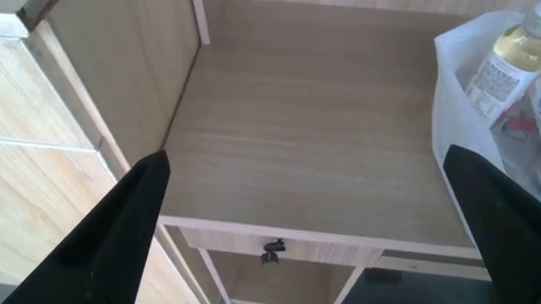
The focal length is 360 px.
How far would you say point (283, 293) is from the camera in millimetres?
944

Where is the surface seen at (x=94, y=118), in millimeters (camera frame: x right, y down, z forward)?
(-165, -31, 341)

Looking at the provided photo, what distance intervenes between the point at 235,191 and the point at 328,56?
0.981ft

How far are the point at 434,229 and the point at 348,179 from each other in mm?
119

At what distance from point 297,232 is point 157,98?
0.25 meters

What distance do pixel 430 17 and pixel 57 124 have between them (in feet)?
2.13

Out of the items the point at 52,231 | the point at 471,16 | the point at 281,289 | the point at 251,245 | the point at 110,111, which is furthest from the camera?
the point at 281,289

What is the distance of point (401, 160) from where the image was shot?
487mm

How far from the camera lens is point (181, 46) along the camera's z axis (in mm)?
541

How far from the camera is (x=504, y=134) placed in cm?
51.3

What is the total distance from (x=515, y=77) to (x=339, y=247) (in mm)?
301

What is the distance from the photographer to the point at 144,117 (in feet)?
1.43

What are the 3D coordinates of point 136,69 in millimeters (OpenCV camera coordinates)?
(-148, -91, 406)

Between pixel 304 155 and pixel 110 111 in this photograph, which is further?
pixel 304 155

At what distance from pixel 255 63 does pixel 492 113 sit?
0.35m

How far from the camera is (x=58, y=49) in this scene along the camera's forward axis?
0.28 metres

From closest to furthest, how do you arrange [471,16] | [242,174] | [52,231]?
[242,174], [52,231], [471,16]

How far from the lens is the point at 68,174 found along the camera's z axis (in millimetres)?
402

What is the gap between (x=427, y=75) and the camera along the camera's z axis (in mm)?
588

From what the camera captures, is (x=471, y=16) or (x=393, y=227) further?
(x=471, y=16)

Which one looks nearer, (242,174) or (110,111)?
(110,111)

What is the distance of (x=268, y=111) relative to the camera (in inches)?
21.14

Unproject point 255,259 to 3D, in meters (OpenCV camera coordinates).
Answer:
(-0.041, 0.303, 0.989)
